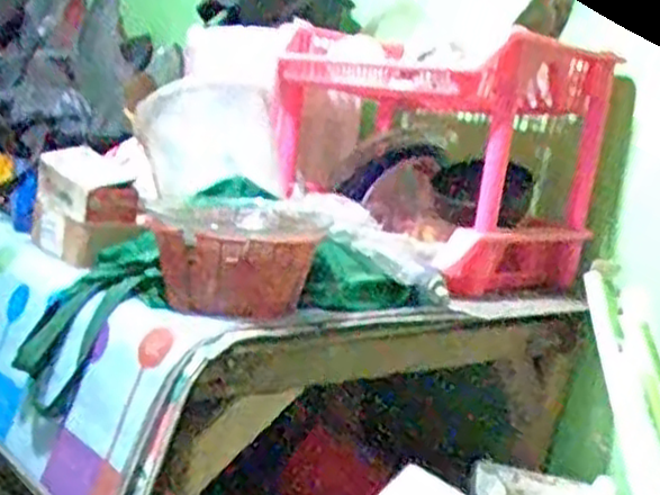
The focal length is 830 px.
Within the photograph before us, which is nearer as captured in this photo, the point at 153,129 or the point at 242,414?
the point at 242,414

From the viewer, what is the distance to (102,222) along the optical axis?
1.028m

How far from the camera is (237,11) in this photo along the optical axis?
1.384 m

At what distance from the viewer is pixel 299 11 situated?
141.3 centimetres

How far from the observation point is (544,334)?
4.067 feet

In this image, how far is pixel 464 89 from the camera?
1075 mm

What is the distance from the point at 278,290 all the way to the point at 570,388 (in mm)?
616

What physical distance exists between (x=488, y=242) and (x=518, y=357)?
0.635 feet

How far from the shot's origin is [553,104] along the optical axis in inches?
48.47

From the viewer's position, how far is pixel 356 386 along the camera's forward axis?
98.1 cm

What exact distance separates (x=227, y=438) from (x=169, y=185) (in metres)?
0.433

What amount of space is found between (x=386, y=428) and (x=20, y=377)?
1.439ft

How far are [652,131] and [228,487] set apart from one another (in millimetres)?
782

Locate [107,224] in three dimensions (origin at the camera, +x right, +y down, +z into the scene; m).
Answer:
(-0.279, -0.029, 1.034)

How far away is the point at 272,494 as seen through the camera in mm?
940

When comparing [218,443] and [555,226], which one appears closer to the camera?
[218,443]

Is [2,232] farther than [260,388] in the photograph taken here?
Yes

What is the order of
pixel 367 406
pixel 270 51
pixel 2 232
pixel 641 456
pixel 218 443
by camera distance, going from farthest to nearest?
pixel 270 51, pixel 2 232, pixel 641 456, pixel 367 406, pixel 218 443

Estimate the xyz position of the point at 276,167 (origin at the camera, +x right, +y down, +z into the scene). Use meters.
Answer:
(-0.084, -0.125, 1.292)

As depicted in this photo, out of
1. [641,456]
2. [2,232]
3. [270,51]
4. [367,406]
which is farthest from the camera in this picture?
[270,51]

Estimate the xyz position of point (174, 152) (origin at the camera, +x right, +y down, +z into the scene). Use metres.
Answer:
(-0.217, -0.133, 1.159)

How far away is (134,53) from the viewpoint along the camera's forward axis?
2.045 metres

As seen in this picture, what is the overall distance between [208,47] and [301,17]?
6.77 inches
